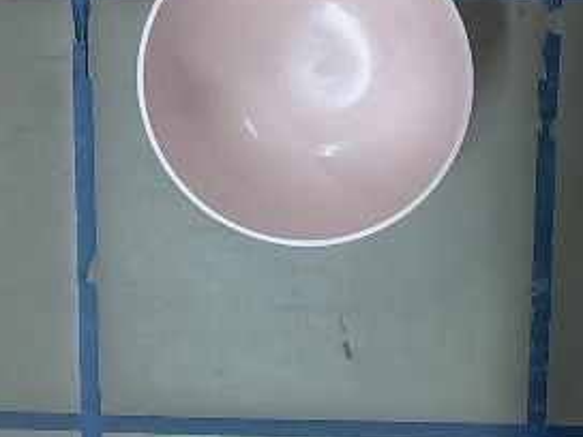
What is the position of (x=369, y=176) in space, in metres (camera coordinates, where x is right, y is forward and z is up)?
(0.038, 0.489, 0.020)

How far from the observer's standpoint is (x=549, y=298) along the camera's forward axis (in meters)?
0.519

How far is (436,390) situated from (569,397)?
0.233ft

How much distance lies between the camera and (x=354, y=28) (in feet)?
1.613

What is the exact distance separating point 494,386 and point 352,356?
3.04 inches

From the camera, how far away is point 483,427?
0.541 metres

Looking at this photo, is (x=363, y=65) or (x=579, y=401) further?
(x=579, y=401)

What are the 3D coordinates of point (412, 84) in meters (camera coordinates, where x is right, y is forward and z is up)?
(0.059, 0.484, 0.066)

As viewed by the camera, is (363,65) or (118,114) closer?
(363,65)

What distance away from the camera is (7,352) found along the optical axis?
57.1 centimetres

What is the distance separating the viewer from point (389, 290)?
531 millimetres

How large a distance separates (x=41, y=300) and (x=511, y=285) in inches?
9.83

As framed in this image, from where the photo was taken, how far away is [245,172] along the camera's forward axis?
1.606ft

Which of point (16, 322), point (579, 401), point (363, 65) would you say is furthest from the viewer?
point (16, 322)

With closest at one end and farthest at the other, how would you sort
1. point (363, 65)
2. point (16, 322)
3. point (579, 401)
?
point (363, 65), point (579, 401), point (16, 322)

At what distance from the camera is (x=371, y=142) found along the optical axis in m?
0.498

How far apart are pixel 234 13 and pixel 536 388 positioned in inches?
9.95

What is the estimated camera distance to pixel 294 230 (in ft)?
1.513

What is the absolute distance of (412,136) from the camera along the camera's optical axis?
0.479 m

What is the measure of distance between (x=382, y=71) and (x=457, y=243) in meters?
0.100

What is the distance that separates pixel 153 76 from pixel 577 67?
209mm

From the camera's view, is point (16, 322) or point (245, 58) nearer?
point (245, 58)

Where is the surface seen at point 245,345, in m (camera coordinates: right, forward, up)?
(-0.024, 0.550, -0.067)
